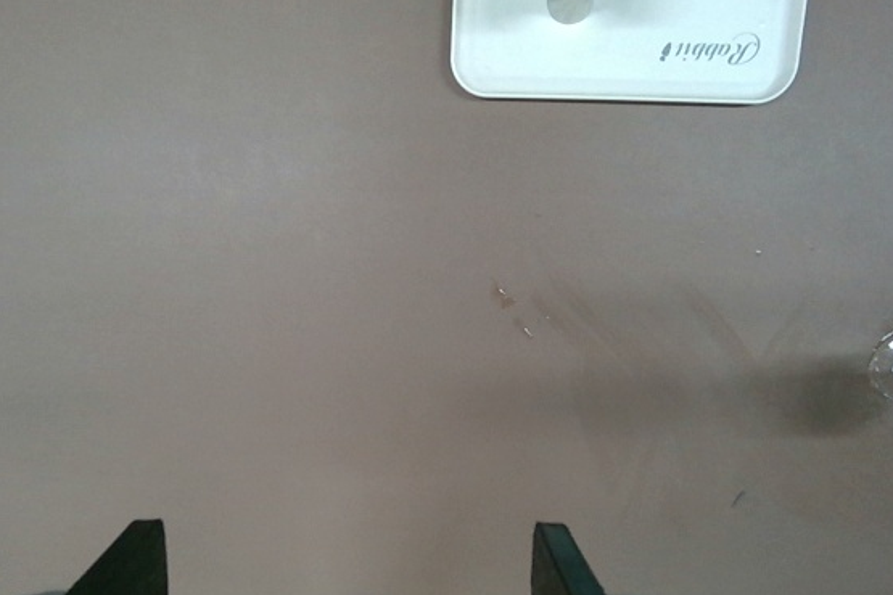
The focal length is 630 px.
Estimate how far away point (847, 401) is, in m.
0.607
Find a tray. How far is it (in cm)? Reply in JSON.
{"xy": [705, 29], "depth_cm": 55.5}
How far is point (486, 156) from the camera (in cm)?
58.3
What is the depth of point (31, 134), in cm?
59.6
